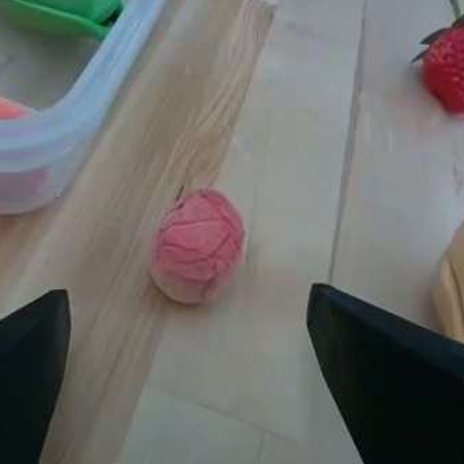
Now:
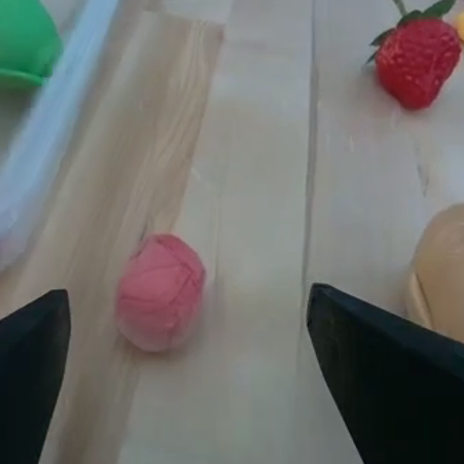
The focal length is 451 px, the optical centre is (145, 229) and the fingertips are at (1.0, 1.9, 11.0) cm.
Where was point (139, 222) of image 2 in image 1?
[177, 180]
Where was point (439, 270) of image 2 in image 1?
out of view
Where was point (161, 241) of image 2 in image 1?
[205, 196]
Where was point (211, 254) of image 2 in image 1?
[247, 220]
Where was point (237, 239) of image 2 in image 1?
[273, 210]
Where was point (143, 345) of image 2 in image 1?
[175, 295]
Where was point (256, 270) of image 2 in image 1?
[289, 245]
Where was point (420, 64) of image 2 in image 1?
out of view
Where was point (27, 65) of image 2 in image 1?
[84, 10]
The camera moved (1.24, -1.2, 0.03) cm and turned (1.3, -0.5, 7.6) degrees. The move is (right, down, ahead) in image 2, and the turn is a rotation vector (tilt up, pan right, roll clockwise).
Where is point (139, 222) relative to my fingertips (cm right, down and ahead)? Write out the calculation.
Match in image 1: (177, 180)
Lens distortion: small
With the camera's turn undone = (177, 180) rotated by (-1.3, 0.5, -7.6) degrees = (175, 186)
Parallax in x = 175 - 139 = 36 px
Pixels from centre = 175 - 145 = 30 px
Depth = (focal length * move right - pixels from centre * move ahead) / parallax = (451 * 1.24 - 30 * 0.03) / 36 = (559.24 - 0.9) / 36 = 558.34 / 36 = 15.5 cm
Right of the camera = (x - centre x) * depth / focal length = (139 - 145) * 15.5 / 451 = -0.2 cm
Down from the camera = (y - centre y) * depth / focal length = (222 - 229) * 15.5 / 451 = -0.2 cm
From the fingertips = (right, down, depth) - fingertips = (-0.2, -0.2, 15.5) - (1.0, 1.9, 11.0) = (-1.2, -2.1, 4.5) cm
Would closing now pinch that exact spot? no
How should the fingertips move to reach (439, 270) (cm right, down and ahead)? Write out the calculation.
Match in image 1: out of view, so can't triangulate
Estimated depth ~ 11.6 cm
Right of the camera = (x - centre x) * depth / focal length = (439 - 145) * 11.6 / 451 = 7.6 cm
Down from the camera = (y - centre y) * depth / focal length = (270 - 229) * 11.6 / 451 = 1.1 cm
From the fingertips = (right, down, depth) - fingertips = (7.6, 1.1, 11.6) - (1.0, 1.9, 11.0) = (6.6, -0.8, 0.6) cm
Would closing now pinch that exact spot? no
